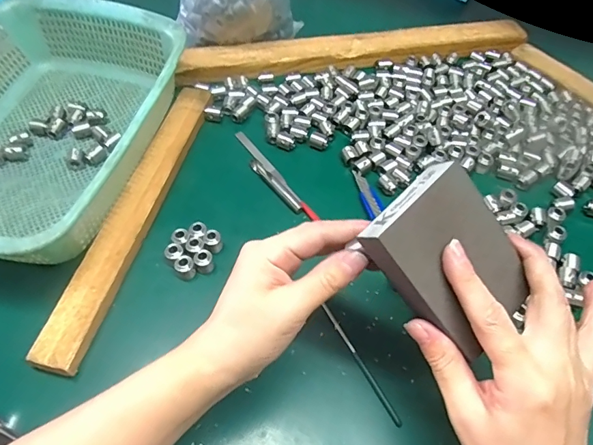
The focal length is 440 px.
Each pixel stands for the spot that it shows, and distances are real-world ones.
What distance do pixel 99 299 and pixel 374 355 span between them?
22.6 cm

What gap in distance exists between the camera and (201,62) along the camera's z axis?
52.2 cm

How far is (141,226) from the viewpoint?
0.398m

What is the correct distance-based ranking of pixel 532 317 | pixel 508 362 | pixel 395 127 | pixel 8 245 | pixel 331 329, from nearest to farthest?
pixel 508 362 → pixel 532 317 → pixel 8 245 → pixel 331 329 → pixel 395 127

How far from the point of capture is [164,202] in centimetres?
42.7

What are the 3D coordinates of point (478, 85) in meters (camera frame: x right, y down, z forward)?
(0.217, -0.163, 0.527)

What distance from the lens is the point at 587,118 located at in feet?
1.636

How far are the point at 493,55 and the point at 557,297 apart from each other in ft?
1.364

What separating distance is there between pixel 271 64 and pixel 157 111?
0.151 meters

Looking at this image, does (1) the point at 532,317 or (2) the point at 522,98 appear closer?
(1) the point at 532,317

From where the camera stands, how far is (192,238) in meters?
0.393

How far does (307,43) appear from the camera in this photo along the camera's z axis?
1.786 feet

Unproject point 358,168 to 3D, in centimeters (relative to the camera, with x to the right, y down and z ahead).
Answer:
(6.3, -5.5, 45.1)

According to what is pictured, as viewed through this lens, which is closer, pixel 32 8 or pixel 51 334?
pixel 51 334

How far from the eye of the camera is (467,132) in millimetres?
479

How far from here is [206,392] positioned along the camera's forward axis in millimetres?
260

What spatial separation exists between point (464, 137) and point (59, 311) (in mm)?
421

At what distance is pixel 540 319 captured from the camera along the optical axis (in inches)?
9.66

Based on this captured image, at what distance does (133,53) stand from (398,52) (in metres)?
0.317

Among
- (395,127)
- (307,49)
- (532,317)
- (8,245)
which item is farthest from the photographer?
(307,49)

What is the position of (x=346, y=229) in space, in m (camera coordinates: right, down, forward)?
(0.031, 0.004, 0.267)

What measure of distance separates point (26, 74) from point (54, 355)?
35.3cm

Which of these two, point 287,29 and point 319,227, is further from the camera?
point 287,29
